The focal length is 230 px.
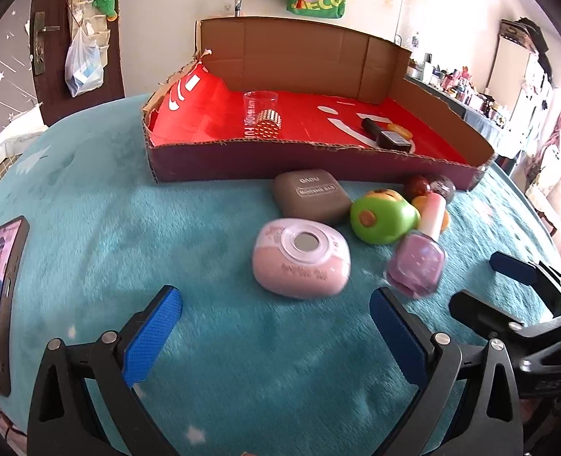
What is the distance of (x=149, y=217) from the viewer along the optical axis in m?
0.141

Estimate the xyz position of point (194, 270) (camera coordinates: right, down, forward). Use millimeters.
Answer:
(-48, 24, 121)

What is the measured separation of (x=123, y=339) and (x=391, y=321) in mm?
108

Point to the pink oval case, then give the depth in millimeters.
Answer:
(301, 261), 108 millimeters

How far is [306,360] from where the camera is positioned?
0.096 m

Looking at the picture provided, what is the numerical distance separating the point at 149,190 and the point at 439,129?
37.6 centimetres

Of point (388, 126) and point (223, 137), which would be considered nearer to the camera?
point (223, 137)

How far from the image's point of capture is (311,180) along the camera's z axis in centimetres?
15.9

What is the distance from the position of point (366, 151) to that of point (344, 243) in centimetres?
8.0

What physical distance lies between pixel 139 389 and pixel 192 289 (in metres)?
0.063

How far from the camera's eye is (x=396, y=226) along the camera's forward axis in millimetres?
125

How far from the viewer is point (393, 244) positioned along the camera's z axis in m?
0.151

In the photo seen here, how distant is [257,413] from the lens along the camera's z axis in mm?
76

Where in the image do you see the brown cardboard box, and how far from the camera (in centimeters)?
[305, 53], 29.7 centimeters

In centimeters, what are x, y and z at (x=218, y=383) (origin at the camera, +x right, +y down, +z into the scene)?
(-2.7, 7.0, 8.3)

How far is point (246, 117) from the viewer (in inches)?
10.09

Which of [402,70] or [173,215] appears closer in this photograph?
[173,215]

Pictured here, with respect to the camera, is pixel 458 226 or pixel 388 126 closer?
pixel 458 226

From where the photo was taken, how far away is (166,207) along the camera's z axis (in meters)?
0.150
